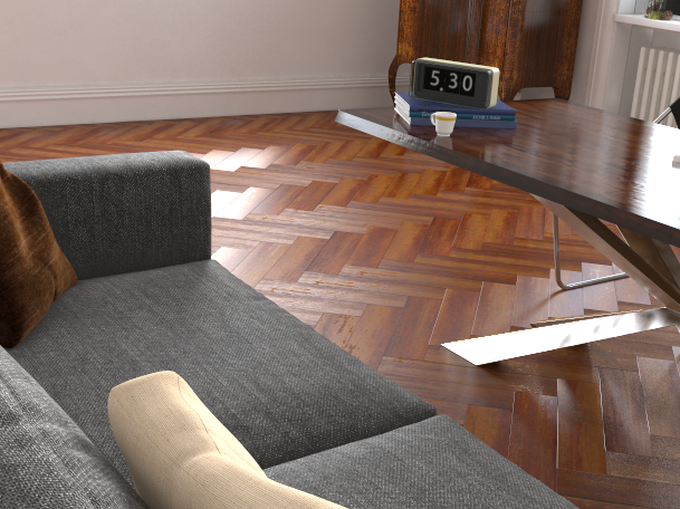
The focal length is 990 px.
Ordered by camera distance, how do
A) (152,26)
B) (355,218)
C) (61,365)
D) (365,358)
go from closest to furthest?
(61,365) → (365,358) → (355,218) → (152,26)

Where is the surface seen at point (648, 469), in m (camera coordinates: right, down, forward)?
(0.84, 0.58, 2.62)

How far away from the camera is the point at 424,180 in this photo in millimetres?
5511

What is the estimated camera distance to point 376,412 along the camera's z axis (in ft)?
6.87

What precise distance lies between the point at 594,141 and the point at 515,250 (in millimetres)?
1402

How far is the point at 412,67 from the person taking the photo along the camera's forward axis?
10.4 feet

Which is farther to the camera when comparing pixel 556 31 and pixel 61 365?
pixel 556 31

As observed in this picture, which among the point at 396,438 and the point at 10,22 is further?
the point at 10,22

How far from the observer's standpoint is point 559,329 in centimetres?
303

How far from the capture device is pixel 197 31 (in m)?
6.60

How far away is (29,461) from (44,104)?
5.44m

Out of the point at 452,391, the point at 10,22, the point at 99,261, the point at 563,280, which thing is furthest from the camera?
the point at 10,22

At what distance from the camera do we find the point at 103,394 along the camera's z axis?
81.8 inches

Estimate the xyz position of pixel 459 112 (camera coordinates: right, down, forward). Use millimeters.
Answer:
(374, -445, 3096)

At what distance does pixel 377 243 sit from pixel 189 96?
9.09 feet

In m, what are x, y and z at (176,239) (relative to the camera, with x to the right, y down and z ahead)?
(-0.47, -0.04, 2.93)

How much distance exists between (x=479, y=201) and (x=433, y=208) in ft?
1.02

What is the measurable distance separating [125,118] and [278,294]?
10.4ft

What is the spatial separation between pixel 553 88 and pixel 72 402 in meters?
4.92

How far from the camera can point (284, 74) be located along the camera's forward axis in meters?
7.04

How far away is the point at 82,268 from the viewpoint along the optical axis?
280 cm

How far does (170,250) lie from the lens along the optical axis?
9.61ft
